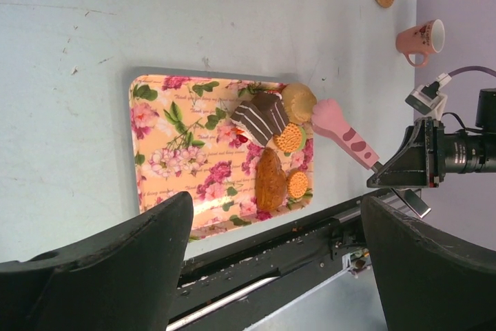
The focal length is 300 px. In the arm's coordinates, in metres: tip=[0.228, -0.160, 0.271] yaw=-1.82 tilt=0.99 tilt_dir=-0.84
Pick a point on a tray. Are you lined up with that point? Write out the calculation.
Tray: at (194, 158)
Going straight down, the gripper lands at: (133, 162)
Offset right in the picture ≈ 0.076 m
Offset up in the picture ≈ 0.000 m
Picture right, in the arm's axes = (cos(yaw), sin(yaw)) = (cos(-1.82), sin(-1.82)) = (-0.247, -0.969)
Picture up, in the arm's axes = (-sin(yaw), cos(yaw)) = (0.969, -0.247)
Move = offset right * picture right + offset up * picture up = 0.076 * (-0.247, -0.969) + 0.000 * (0.969, -0.247) = (-0.019, -0.074) m
New position = tip + move = (0.228, -0.160) + (-0.019, -0.074) = (0.209, -0.234) m
Distance to move = sqrt((-0.019)^2 + (-0.074)^2) = 0.076 m
Lined up (within 0.02 m)? 0.076 >= 0.02, so no
